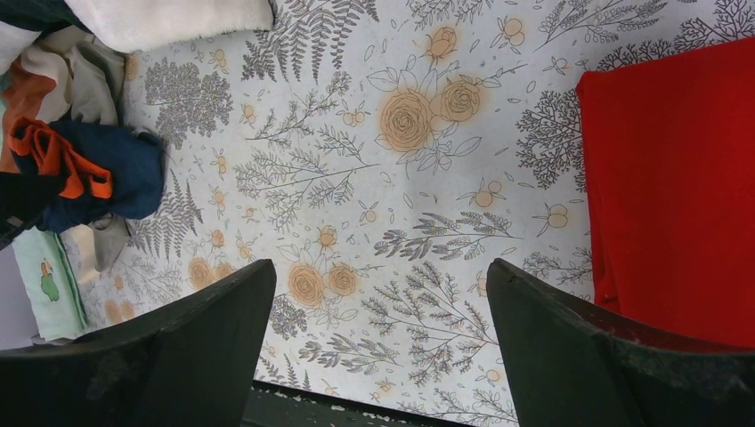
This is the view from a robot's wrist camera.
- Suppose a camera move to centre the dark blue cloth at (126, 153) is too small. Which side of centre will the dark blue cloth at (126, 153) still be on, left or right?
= left
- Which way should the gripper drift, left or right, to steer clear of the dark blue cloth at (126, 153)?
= right
